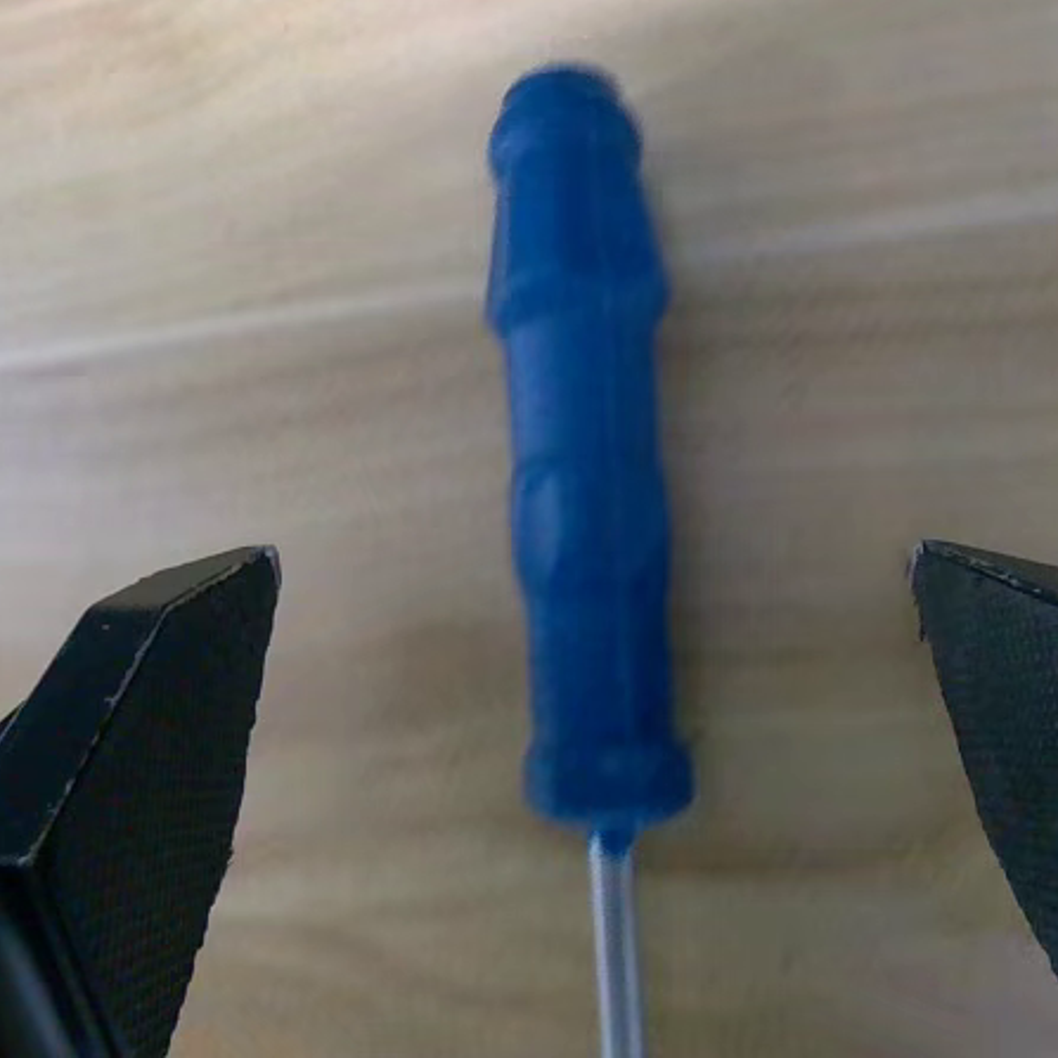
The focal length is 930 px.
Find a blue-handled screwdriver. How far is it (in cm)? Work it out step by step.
Location: (576, 467)
Opposite edges: (514, 565), (667, 557)
Span in pixels = √((667 − 514)² + (565 − 557)²) = 153 px
Physical span ≈ 1.7 cm
Depth = focal length × physical span / span in pixels = 930 × 1.7 / 153 = 10.3 cm
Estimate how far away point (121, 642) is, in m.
0.072
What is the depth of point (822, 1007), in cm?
9.4
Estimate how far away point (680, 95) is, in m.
0.122
